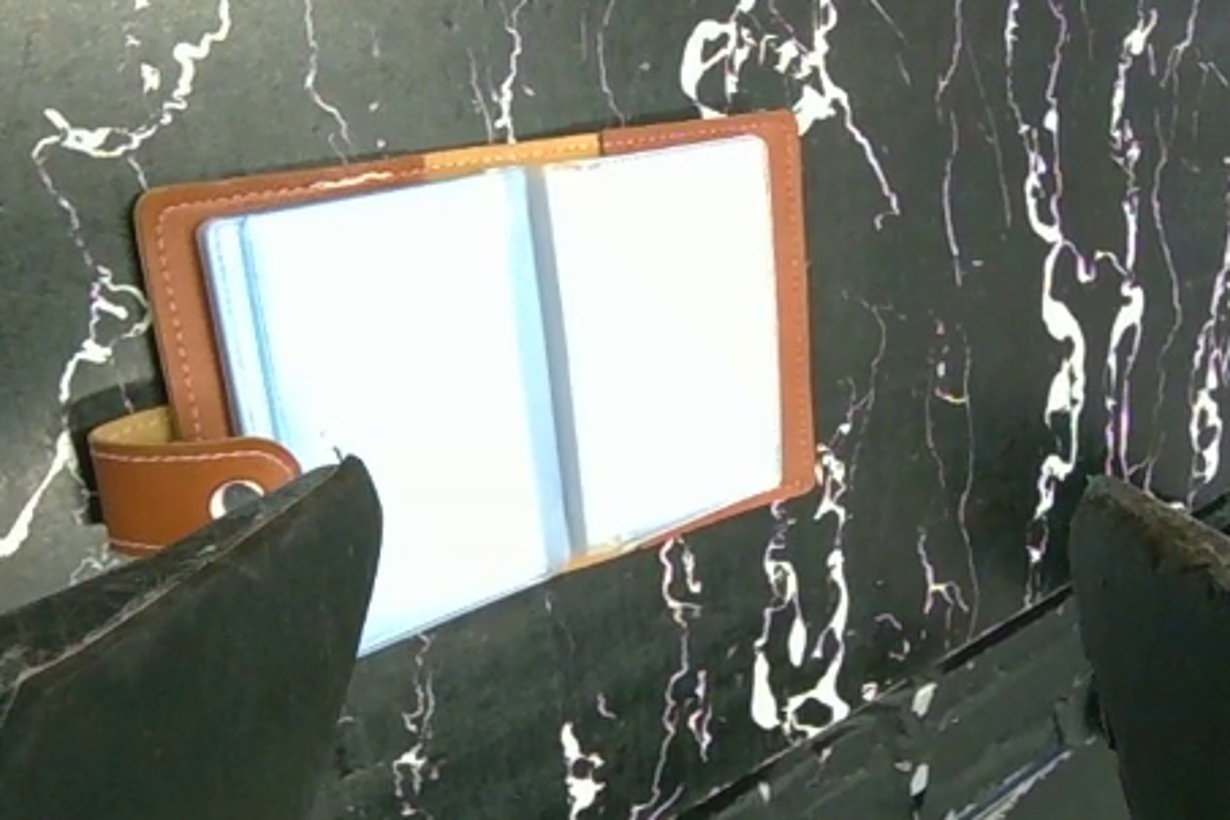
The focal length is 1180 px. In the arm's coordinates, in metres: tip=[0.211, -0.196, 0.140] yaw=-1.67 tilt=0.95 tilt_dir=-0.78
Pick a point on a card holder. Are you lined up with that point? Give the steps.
Card holder: pixel (183, 465)
Spot straight below the gripper: (335, 352)
Gap right in the image ≈ -0.035 m
Gap up in the image ≈ -0.013 m
Image right, in the arm's axes = (cos(yaw), sin(yaw)) = (cos(-1.67), sin(-1.67)) = (-0.099, -0.995)
Image up, in the arm's axes = (-sin(yaw), cos(yaw)) = (0.995, -0.099)
Move = gap right × image right + gap up × image up = -0.035 × (-0.099, -0.995) + (-0.013) × (0.995, -0.099) = (-0.009, 0.036) m
Target = tip + move = (0.211, -0.196) + (-0.009, 0.036) = (0.202, -0.160) m
Distance to move = √((-0.009)² + 0.036²) = 0.037 m
Lined up (within 0.02 m)? 0.037 ≥ 0.02, so no
